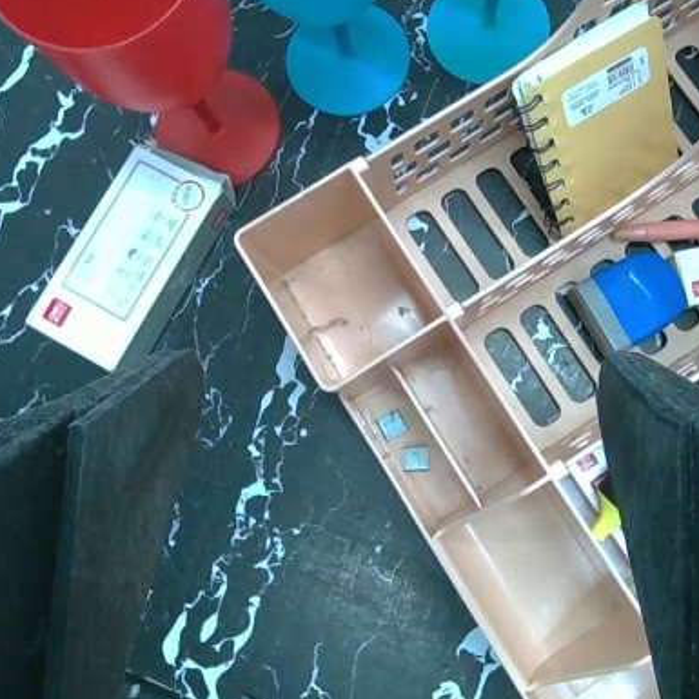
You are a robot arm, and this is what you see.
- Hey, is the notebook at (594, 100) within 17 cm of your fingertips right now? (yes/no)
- No.
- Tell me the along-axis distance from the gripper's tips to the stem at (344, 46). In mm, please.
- Approximately 289 mm.
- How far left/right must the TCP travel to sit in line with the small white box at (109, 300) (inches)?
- Left: 6.1 in.
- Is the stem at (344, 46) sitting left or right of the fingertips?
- Left.
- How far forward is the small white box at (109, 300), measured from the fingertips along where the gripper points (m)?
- Approximately 0.149 m.
